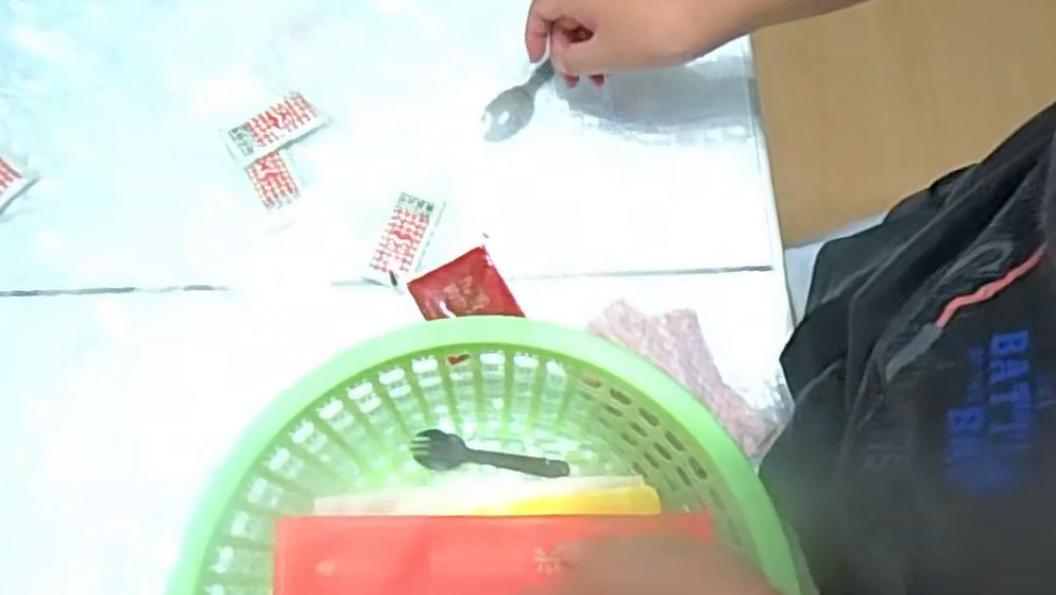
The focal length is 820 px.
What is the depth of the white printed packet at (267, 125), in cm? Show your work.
Opposite edges: (229, 152), (315, 106)
Real size ≈ 7.3 cm
Size in the image = √((315 − 229)² + (152 − 106)²) = 98 px
Distance = focal length × real size ÷ size in the image = 820 × 7.3 ÷ 98 = 61.1 cm
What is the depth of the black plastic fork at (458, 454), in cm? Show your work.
Opposite edges: (410, 452), (567, 463)
Real size ≈ 10.4 cm
Size in the image = √((567 − 410)² + (463 − 452)²) = 157 px
Distance = focal length × real size ÷ size in the image = 820 × 10.4 ÷ 157 = 54.3 cm
